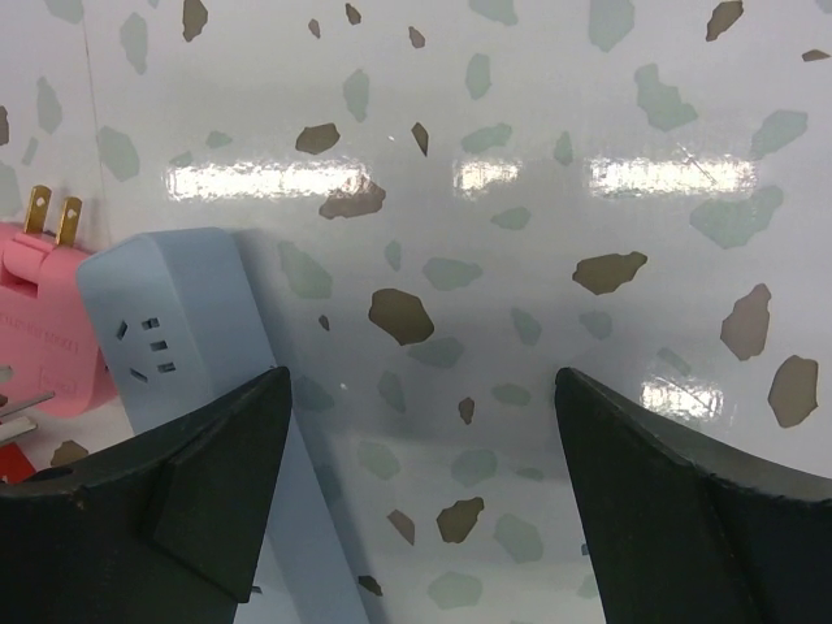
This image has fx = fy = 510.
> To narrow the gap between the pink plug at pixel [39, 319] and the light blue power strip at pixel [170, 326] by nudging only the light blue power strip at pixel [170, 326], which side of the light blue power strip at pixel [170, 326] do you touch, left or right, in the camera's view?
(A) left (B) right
(B)
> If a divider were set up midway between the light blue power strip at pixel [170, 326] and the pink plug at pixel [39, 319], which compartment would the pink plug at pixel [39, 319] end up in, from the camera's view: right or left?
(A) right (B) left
(B)
